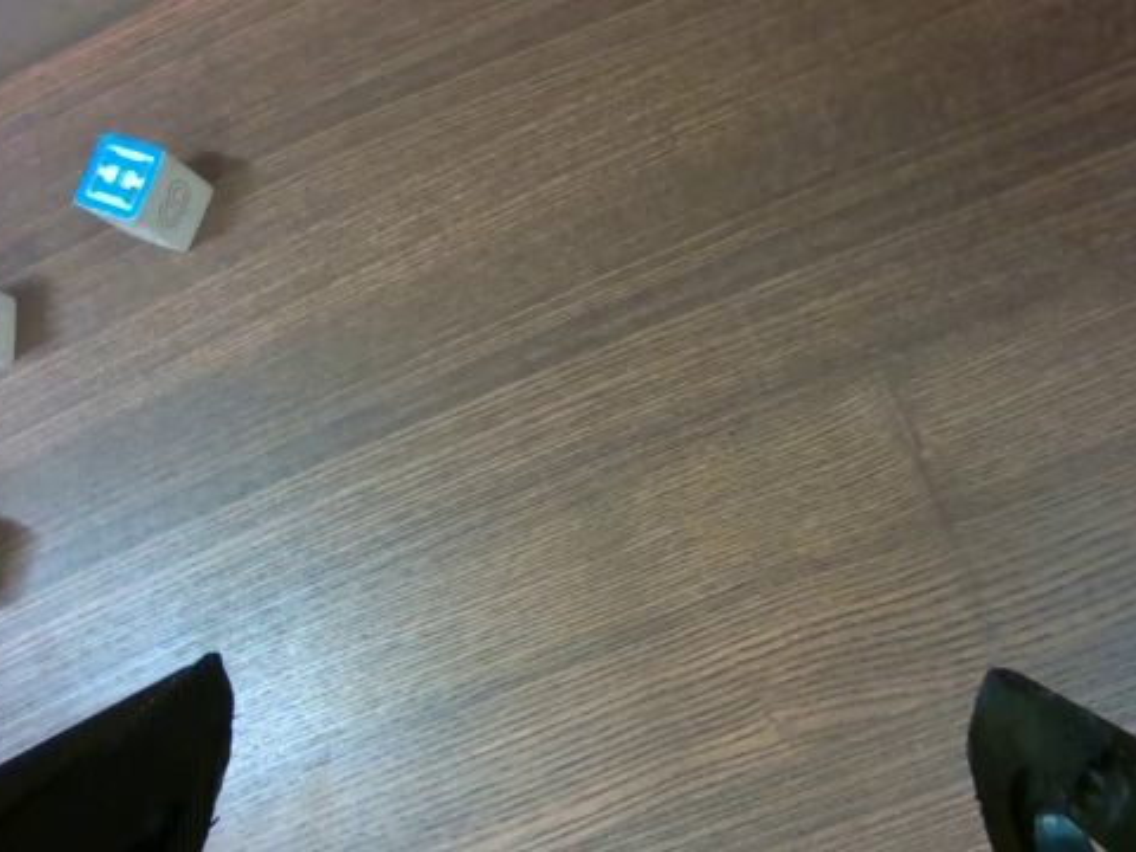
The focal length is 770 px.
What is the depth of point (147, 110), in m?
0.331
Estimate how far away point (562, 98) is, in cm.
30.2
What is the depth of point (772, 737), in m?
0.244
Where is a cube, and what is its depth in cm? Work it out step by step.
Location: (143, 190)
Edge pixels: (128, 230), (163, 150)
Size in pixels = sqrt((163 - 128)^2 + (230 - 150)^2) = 87 px
Actual size: about 3.3 cm
Depth = focal length * actual size / size in pixels = 770 * 3.3 / 87 = 29.2 cm
